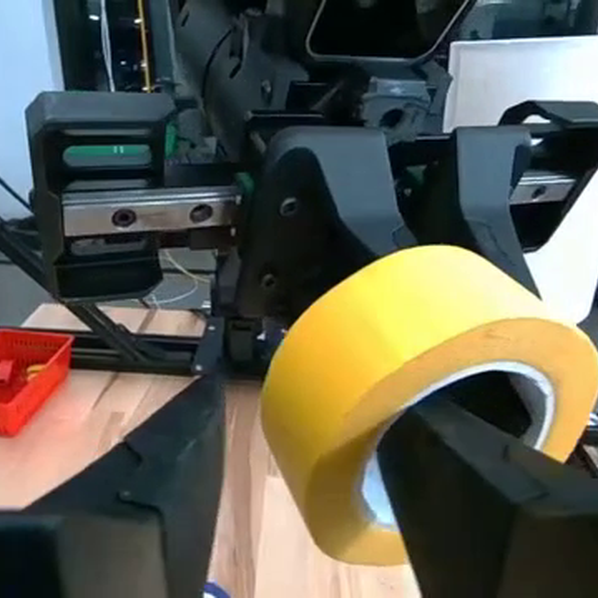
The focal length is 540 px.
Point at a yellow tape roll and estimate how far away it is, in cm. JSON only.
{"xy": [431, 321], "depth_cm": 8.9}
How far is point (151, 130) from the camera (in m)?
0.13
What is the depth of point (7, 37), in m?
3.21
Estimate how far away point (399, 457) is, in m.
0.09
